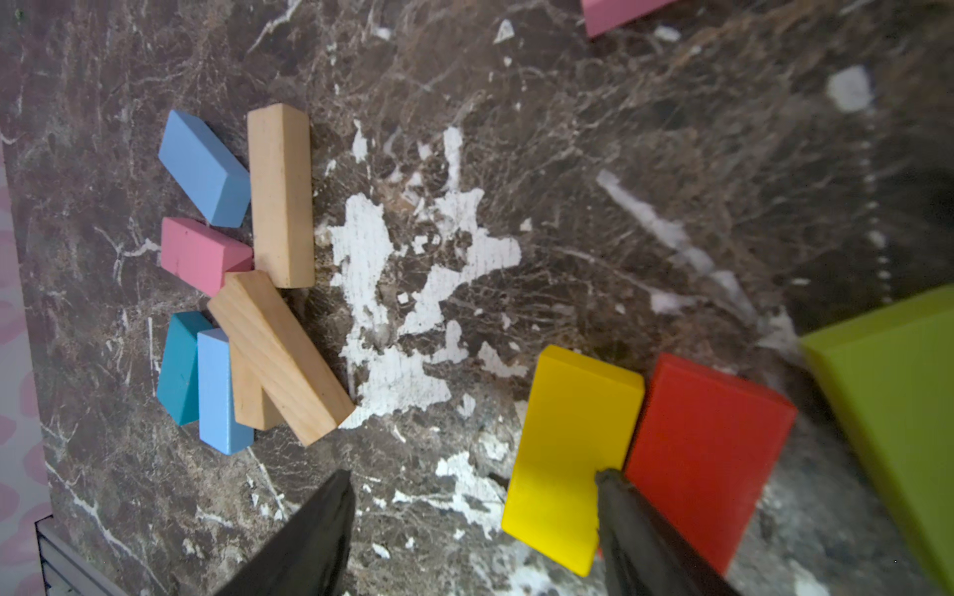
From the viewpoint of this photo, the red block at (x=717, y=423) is 8.6 centimeters away.
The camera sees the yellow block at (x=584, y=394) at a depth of 9.9 centimeters.
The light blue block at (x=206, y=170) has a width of 3.3 centimeters.
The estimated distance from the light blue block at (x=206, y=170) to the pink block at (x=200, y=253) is 4.1 centimeters.
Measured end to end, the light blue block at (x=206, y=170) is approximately 6.6 centimeters.
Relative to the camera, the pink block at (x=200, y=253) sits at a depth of 17.9 centimeters.
